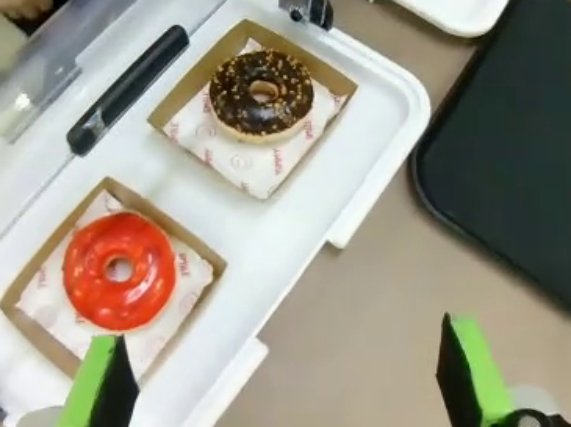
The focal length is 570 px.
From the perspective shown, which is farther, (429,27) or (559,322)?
(429,27)

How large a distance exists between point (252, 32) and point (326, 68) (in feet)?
0.27

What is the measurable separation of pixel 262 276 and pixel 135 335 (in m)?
0.11

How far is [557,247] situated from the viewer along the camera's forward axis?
48.6cm

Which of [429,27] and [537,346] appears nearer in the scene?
[537,346]

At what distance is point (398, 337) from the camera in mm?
454

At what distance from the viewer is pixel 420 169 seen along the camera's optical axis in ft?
1.65

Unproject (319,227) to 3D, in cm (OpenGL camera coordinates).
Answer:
(2.9, -1.2, -47.6)

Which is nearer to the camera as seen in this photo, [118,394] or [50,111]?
[118,394]

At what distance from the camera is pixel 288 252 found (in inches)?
18.48

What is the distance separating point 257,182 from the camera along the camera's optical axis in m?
0.49

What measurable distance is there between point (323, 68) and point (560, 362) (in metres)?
0.34

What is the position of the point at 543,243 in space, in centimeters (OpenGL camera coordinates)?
(23.9, -3.0, -48.8)

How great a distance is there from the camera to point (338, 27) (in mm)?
556

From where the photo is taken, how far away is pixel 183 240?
45.4cm

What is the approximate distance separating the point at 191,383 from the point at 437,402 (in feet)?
0.65

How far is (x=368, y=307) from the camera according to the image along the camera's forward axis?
461 millimetres
